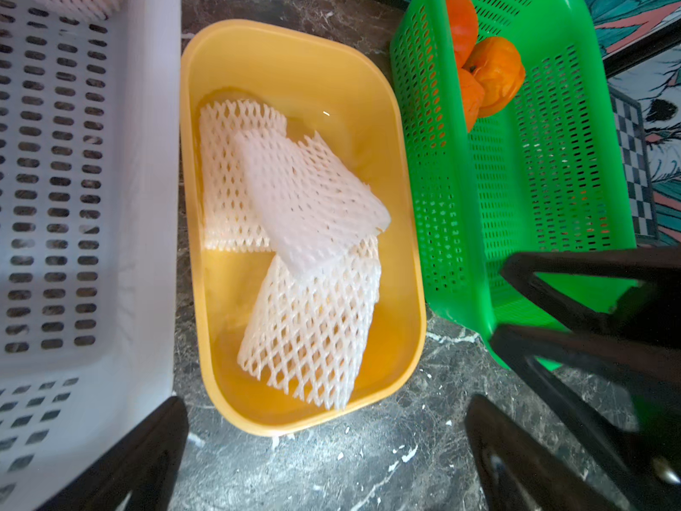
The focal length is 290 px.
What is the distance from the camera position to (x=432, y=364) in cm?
31.8

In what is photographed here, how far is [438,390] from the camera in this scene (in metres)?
0.32

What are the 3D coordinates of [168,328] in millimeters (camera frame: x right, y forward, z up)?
(-70, 113, -28)

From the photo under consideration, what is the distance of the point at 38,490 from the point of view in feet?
0.32

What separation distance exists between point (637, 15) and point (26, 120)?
806mm

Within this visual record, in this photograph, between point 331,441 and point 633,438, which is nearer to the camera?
point 633,438

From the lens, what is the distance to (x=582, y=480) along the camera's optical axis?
65mm

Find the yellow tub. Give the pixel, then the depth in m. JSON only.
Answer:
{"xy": [276, 44], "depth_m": 0.195}

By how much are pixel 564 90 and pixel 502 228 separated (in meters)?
0.17

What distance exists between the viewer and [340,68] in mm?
227

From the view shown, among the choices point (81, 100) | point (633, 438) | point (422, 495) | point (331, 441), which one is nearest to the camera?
point (633, 438)

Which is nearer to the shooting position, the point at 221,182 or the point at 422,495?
the point at 221,182

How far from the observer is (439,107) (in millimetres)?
242

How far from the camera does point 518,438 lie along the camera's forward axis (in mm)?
76

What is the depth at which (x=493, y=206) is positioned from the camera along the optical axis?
0.38 metres

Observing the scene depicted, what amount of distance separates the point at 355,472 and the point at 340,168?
248 millimetres

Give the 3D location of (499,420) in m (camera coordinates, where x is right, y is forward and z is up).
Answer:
(0.043, 0.083, -0.043)

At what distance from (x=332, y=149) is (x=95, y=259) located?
0.20 meters
